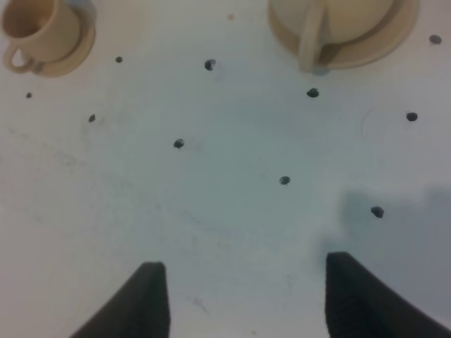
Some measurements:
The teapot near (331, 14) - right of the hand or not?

Yes.

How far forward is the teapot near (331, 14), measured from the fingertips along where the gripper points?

7.6in.

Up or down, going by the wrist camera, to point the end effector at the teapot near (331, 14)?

Up.

